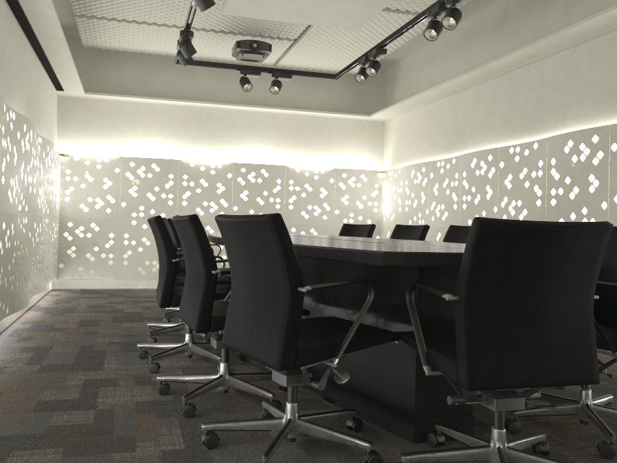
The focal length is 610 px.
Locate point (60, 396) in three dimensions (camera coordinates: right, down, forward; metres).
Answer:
(-1.01, 0.67, 2.49)

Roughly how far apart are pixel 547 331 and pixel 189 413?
1309 millimetres

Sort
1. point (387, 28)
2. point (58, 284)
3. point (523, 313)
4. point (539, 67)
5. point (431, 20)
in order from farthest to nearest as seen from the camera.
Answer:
point (58, 284)
point (387, 28)
point (539, 67)
point (431, 20)
point (523, 313)

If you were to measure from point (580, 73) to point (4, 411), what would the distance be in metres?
3.95

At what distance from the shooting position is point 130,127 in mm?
6562

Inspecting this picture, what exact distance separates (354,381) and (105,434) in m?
0.92

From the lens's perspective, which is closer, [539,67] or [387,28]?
[539,67]

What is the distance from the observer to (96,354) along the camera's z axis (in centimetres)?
330

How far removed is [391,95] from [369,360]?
5390 mm

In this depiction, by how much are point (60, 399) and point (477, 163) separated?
3.91 meters

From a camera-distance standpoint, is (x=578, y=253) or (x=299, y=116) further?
(x=299, y=116)

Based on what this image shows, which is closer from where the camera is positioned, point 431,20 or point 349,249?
point 349,249

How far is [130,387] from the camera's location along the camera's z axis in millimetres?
2664

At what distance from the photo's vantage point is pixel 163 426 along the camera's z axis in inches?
85.3

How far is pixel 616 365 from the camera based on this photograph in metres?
3.38

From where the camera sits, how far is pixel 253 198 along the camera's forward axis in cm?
681

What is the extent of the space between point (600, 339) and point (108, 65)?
583 centimetres

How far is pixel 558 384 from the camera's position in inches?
64.6

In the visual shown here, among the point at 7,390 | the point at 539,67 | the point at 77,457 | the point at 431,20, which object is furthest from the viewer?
the point at 539,67

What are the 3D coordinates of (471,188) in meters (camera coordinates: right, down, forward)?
(1.43, -0.38, 5.34)

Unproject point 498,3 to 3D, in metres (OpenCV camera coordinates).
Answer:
(1.60, -1.93, 5.12)

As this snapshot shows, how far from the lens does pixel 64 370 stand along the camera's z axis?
2922 millimetres

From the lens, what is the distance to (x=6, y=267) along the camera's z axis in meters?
3.65
